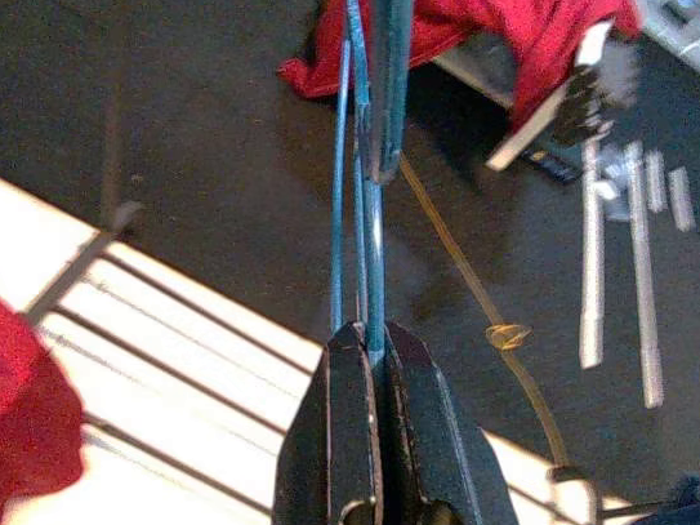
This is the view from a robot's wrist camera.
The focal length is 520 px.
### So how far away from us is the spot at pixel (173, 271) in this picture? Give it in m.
Approx. 0.936m.

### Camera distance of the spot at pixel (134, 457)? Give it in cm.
Approx. 76.1cm.

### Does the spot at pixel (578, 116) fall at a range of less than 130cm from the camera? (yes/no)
Yes.

